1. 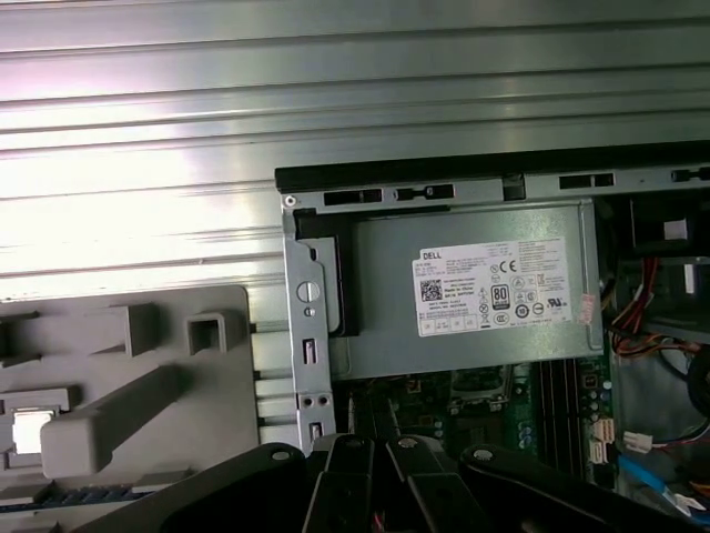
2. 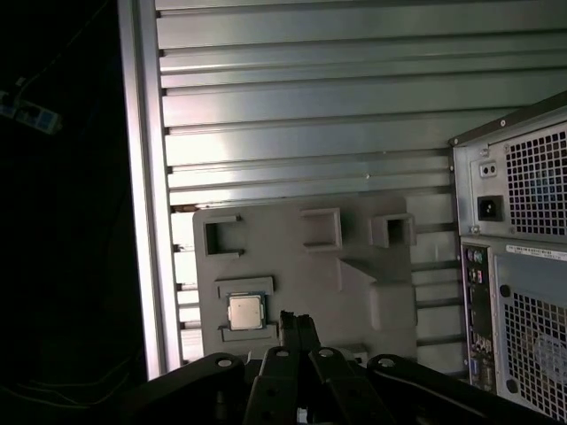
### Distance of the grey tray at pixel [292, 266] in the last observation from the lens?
The picture puts the grey tray at pixel [292, 266] in the last observation at a depth of 35.5 centimetres.

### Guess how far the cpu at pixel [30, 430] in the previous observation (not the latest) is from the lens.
The depth of the cpu at pixel [30, 430] in the previous observation (not the latest) is 34.5 centimetres.

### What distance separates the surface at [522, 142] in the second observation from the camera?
In camera coordinates, the surface at [522, 142] in the second observation has a depth of 28.0 centimetres.

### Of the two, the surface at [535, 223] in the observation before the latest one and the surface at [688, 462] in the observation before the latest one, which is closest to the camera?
Comparing how far the surface at [535, 223] in the observation before the latest one and the surface at [688, 462] in the observation before the latest one are from the camera, the nearer is the surface at [535, 223] in the observation before the latest one.

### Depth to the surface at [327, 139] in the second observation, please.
From the lens, the surface at [327, 139] in the second observation is about 36.2 centimetres away.

